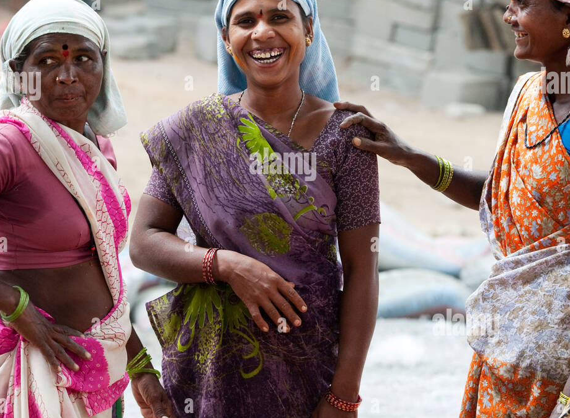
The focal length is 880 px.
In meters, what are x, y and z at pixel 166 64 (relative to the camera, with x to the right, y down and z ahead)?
(-1.43, -1.74, 10.61)

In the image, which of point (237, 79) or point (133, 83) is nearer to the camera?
point (237, 79)

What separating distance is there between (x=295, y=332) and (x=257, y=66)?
0.68m

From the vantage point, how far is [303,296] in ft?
7.37

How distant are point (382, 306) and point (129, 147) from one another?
3789 millimetres

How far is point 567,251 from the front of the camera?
85.5 inches

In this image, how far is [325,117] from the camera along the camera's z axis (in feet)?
7.47

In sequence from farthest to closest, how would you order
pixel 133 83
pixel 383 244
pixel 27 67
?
pixel 133 83 > pixel 383 244 > pixel 27 67

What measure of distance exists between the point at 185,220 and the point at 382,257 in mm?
2840

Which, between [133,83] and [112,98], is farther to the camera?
[133,83]

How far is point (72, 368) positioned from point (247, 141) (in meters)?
0.71

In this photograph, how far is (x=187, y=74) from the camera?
1037cm

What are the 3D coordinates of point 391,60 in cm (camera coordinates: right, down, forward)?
(126, -176, 1042)

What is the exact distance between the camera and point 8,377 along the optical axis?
213 centimetres

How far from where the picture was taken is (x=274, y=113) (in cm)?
229

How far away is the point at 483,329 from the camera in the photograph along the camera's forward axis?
231 centimetres

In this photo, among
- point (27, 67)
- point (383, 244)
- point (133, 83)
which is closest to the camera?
point (27, 67)

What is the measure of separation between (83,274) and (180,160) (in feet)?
1.25

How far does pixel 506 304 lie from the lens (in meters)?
2.26

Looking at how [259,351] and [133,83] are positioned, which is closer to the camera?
[259,351]

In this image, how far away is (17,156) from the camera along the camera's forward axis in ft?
6.83

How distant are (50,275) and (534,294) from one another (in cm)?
121

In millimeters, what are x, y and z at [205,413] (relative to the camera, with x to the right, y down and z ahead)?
(-207, 534, 2306)
